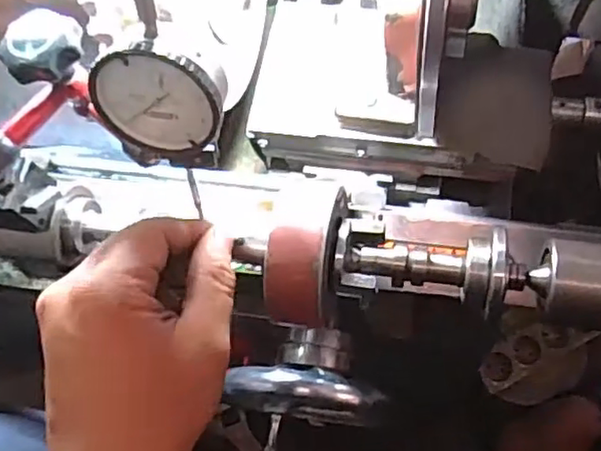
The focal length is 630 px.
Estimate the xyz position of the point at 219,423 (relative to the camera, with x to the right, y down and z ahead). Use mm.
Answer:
(-106, 273, 895)

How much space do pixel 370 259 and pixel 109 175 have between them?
21.0 centimetres

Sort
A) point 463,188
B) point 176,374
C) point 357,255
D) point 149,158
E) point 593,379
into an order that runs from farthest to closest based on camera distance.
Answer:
point 593,379 → point 463,188 → point 357,255 → point 149,158 → point 176,374

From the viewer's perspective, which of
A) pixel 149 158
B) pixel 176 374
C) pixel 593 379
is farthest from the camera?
pixel 593 379

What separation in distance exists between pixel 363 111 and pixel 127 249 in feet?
0.772

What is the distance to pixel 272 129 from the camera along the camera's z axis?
512 mm

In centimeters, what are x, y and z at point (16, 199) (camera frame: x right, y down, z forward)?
(-14.1, -1.3, 34.5)

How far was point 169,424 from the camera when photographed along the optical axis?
10.96 inches

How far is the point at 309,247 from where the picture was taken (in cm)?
32.3

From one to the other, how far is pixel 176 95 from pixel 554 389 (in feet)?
2.369

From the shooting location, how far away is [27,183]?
0.350 m

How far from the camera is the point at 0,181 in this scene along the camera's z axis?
337 millimetres

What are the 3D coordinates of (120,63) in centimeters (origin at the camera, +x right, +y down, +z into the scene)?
(-7.3, -6.7, 27.5)

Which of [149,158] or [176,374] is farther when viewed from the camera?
[149,158]

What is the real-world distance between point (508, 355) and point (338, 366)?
0.432 metres

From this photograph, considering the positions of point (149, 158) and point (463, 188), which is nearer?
point (149, 158)

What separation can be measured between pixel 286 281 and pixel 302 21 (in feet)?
0.999

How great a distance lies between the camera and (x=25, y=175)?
0.350 meters

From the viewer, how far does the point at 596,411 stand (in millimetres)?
758

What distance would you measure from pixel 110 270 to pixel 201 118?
0.077 metres

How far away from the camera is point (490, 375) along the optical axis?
814 mm

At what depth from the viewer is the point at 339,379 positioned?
46.0 centimetres

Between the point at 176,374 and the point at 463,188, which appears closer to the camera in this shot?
the point at 176,374
